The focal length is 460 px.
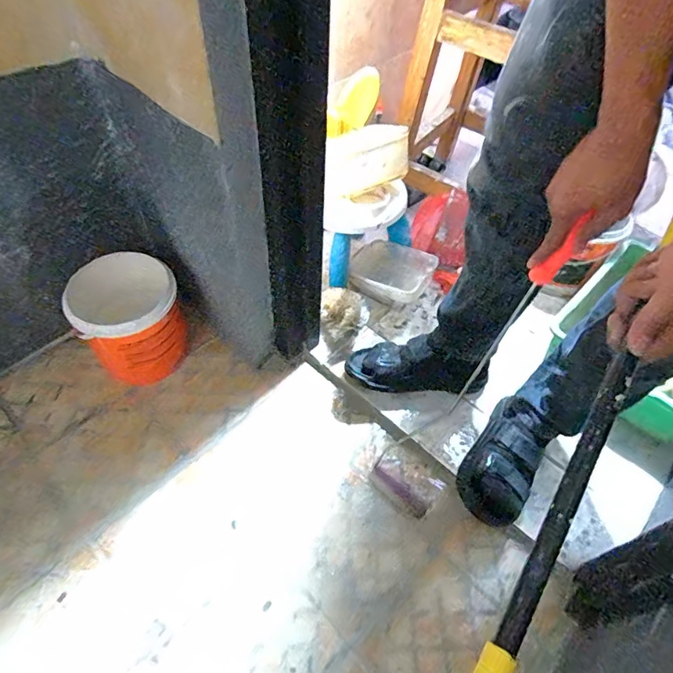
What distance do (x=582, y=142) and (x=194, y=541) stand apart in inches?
31.31

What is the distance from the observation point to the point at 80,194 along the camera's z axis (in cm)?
89.0

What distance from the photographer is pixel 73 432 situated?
895mm

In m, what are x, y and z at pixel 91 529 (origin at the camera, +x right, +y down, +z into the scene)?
(-0.415, 0.326, 0.783)

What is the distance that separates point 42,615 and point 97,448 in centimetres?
27.5

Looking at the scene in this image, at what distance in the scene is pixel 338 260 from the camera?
1.005 meters

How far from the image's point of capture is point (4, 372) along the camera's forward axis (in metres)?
0.952

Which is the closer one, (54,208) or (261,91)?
(261,91)

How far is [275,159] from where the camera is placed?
0.627 metres

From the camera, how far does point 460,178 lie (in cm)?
163.9

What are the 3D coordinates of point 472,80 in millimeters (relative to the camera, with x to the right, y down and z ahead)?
(381, -718, 1302)

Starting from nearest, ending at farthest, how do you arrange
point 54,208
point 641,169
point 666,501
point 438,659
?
point 641,169, point 438,659, point 666,501, point 54,208

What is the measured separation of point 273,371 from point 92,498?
40.0 cm

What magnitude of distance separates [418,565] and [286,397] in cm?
39.4

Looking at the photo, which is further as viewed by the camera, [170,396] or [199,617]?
[170,396]

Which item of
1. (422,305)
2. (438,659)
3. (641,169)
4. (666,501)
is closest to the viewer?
(641,169)

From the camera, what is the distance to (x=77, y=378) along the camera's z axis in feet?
3.152

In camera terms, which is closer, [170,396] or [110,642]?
[110,642]

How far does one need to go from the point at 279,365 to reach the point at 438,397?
0.337m

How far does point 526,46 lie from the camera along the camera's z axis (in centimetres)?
51.2

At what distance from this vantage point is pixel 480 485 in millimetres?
737

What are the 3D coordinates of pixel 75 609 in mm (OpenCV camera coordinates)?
(-398, 416, 707)

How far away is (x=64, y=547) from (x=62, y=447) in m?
0.193
